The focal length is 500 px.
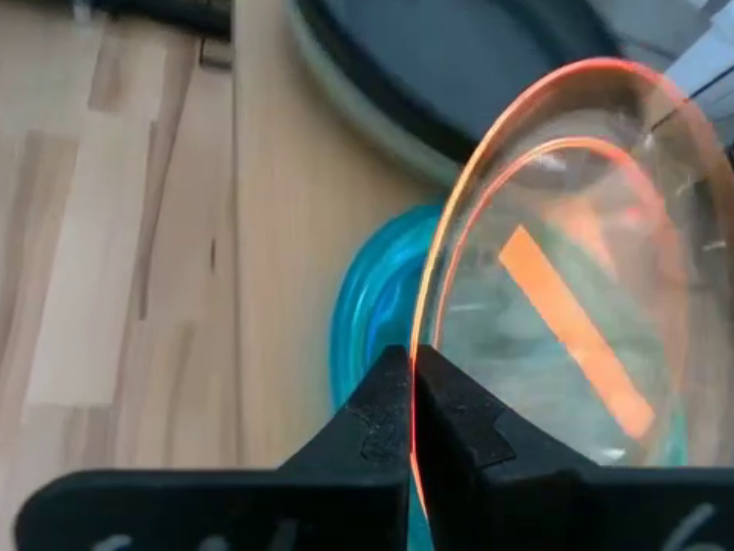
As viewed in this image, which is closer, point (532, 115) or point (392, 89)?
point (532, 115)

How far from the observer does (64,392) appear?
26.4cm

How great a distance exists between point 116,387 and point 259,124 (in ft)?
0.562

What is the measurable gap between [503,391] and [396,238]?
7.5cm

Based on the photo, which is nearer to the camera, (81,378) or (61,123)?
(81,378)

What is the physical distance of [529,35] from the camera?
0.276 m

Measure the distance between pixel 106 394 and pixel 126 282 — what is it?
69 millimetres

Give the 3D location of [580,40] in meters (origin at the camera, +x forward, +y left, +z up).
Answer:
(0.279, -0.121, 0.133)

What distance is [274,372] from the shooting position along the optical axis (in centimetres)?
16.3

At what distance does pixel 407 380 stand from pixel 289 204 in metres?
0.124

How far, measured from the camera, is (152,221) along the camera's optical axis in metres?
0.328

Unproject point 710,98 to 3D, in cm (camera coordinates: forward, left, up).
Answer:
(227.5, -158.6, 81.5)

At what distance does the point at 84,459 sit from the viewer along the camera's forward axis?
10.00 inches

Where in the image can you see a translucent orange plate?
(600, 260)

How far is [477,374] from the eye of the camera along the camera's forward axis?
130 mm

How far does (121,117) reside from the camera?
1.156 feet

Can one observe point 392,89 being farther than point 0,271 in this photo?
No

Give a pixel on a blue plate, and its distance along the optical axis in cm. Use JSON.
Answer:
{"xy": [369, 312], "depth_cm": 17.4}

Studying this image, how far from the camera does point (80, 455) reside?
0.833 feet
